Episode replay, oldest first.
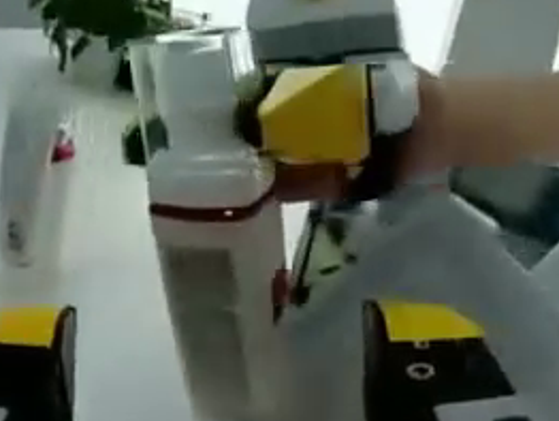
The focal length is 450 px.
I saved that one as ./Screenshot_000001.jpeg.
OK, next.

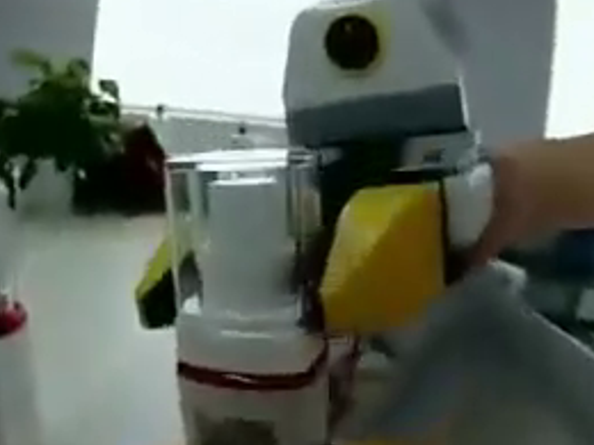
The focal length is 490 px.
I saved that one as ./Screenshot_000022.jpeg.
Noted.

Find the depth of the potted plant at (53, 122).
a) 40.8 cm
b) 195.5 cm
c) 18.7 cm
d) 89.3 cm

d

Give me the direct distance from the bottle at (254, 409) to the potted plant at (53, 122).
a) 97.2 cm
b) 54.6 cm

a

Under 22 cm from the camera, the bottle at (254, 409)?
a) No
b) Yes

b

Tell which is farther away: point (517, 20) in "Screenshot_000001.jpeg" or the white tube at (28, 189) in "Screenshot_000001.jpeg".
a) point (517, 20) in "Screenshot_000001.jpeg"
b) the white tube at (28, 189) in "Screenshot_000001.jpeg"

a

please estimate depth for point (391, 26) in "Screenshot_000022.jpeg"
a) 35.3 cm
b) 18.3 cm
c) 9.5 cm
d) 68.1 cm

b

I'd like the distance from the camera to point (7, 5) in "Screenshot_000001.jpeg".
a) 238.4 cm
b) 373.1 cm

a

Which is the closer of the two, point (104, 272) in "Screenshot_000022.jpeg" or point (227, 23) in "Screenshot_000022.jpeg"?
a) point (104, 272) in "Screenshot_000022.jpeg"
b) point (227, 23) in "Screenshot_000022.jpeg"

a

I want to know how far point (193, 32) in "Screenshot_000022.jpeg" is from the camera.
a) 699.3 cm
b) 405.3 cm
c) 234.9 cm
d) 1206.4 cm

c

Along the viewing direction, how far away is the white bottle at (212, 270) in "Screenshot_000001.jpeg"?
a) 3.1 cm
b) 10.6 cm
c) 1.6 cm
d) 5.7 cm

b

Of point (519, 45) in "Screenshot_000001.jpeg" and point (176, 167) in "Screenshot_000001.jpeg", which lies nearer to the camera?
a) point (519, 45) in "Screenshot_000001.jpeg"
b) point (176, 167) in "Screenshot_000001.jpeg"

b

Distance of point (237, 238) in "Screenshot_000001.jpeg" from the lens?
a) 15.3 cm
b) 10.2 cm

b

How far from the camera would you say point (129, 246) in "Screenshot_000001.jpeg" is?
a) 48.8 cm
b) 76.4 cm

a

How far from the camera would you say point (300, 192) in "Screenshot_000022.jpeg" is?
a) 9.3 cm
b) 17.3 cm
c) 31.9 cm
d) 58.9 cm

a

